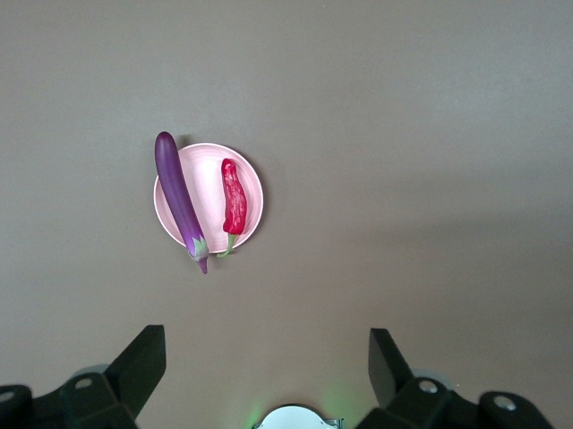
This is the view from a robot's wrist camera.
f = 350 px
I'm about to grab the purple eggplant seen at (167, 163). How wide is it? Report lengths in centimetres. Approximately 3.6 cm.
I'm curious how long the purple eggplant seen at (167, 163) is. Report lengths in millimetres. Approximately 237 mm.
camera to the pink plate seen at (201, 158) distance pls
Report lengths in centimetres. That's 62.0 cm.
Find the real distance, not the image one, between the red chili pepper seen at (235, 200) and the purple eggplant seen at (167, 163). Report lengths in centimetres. Approximately 12.6 cm.
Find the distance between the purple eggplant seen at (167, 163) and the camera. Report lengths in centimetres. About 56.3 cm from the camera.
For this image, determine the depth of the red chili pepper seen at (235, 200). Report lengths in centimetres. Close to 59.9 cm.
